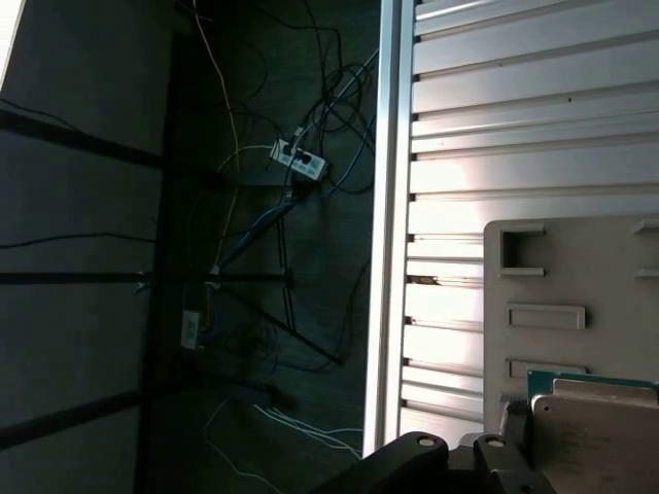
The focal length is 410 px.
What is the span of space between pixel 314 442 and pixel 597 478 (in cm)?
140.4

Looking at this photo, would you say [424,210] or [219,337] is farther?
[219,337]

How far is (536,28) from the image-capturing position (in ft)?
1.143

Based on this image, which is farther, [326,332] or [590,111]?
[326,332]

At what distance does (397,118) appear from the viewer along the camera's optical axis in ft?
1.257

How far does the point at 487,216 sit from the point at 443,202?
0.039 metres

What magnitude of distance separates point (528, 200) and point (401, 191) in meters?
0.108

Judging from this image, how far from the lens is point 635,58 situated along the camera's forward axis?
321 millimetres

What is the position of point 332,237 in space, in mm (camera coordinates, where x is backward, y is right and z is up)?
(-1395, 12, 53)

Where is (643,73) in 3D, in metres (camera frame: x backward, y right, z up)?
(-0.318, 0.248, 0.141)

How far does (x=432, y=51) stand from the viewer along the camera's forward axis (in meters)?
0.371

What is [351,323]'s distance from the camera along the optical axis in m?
1.359

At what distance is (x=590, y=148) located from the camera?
328 millimetres

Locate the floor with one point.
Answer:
(319, 237)

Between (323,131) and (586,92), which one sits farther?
(323,131)

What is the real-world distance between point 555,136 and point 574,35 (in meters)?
0.087

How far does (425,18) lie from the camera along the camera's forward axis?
1.264ft

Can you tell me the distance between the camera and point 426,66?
372 mm
